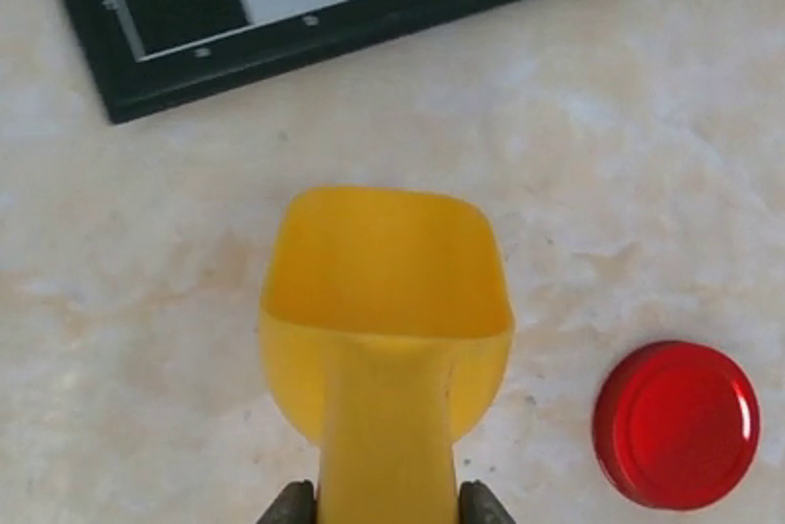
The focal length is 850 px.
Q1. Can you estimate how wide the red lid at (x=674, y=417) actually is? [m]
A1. about 0.063 meters

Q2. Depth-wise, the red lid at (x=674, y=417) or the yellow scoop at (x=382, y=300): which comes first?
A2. the yellow scoop

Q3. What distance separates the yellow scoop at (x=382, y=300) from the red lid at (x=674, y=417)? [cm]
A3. about 14.4 centimeters

